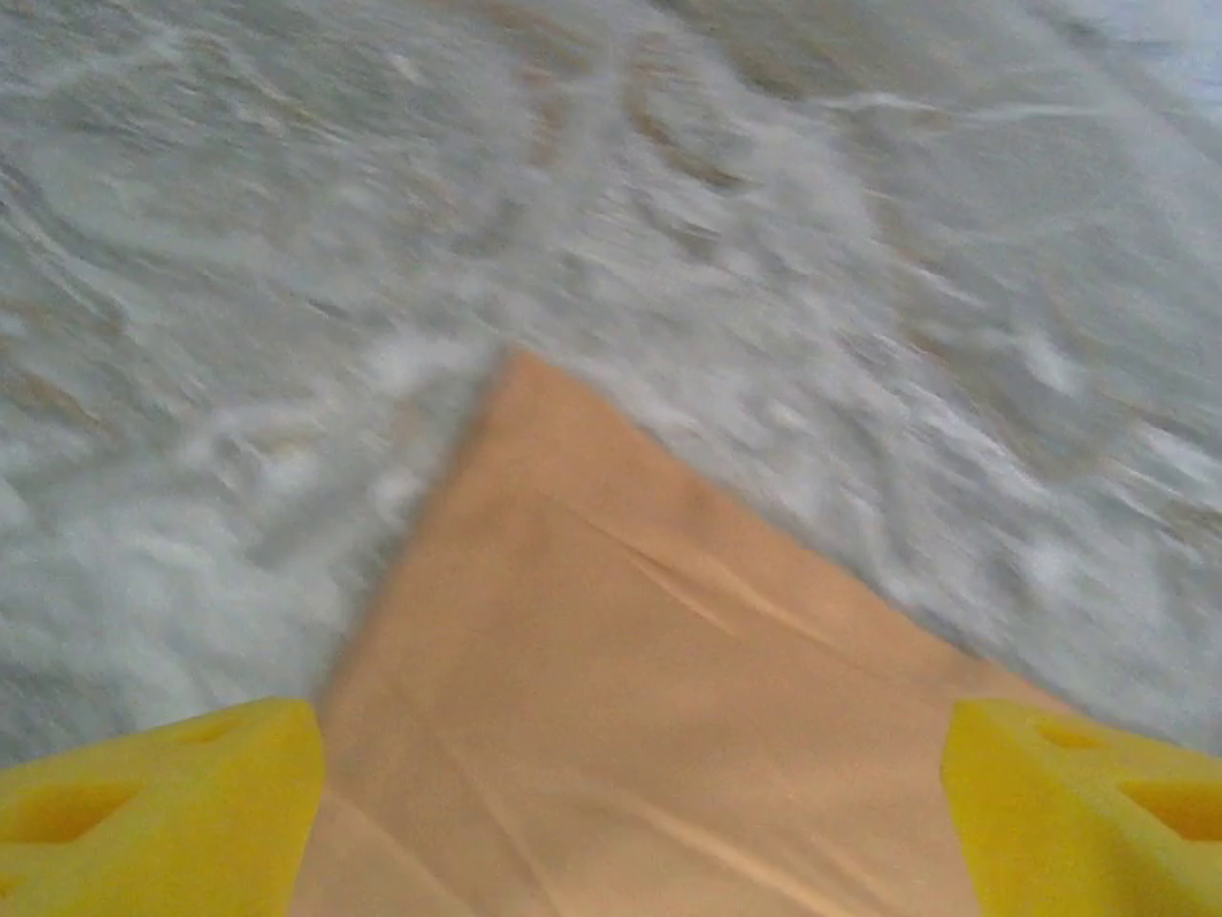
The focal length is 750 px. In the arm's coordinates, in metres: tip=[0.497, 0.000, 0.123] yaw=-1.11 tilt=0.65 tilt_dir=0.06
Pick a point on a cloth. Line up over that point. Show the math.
Cloth: pixel (608, 702)
Where the gripper would land: (518, 654)
Offset right in the image ≈ 0.024 m
Offset up in the image ≈ -0.013 m
Image right, in the arm's axes = (cos(yaw), sin(yaw)) = (cos(-1.11), sin(-1.11)) = (0.445, -0.896)
Image up, in the arm's axes = (-sin(yaw), cos(yaw)) = (0.896, 0.445)
Move = offset right × image right + offset up × image up = 0.024 × (0.445, -0.896) + (-0.013) × (0.896, 0.445) = (-0.001, -0.027) m
Goal = tip + move = (0.497, 0.000) + (-0.001, -0.027) = (0.496, -0.027) m
Length of the move = √((-0.001)² + (-0.027)²) = 0.027 m
Lined up to begin with (within 0.02 m)? 0.027 ≥ 0.02, so no
